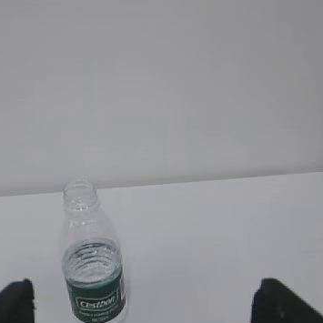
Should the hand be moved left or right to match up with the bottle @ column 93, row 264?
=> left
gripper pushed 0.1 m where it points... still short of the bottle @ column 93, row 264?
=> yes
